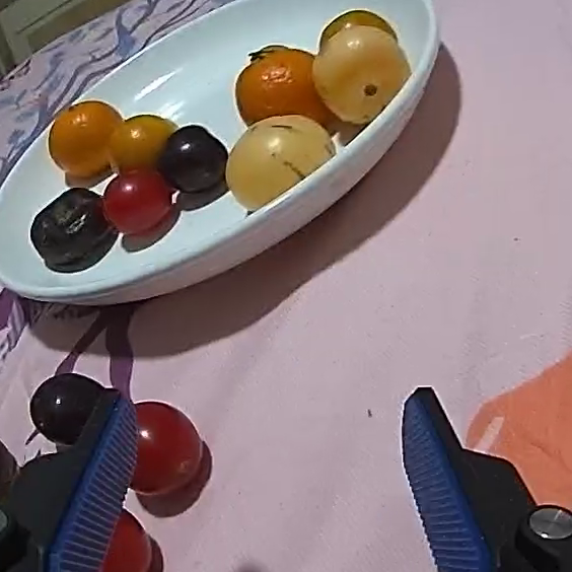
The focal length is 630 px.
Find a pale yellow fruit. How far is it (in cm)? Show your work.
Location: (281, 151)
Edges: (229, 187), (317, 123)
Size in the image = sqrt((317 - 229)^2 + (187 - 123)^2) = 109 px
Physical size: about 4.2 cm
Distance from the camera = focal length * physical size / size in the image = 630 * 4.2 / 109 = 24.3 cm
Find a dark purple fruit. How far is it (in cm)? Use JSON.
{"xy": [73, 233], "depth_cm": 28.2}
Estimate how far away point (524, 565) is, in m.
0.070
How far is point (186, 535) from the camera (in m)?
0.170
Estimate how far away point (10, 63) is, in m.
1.628
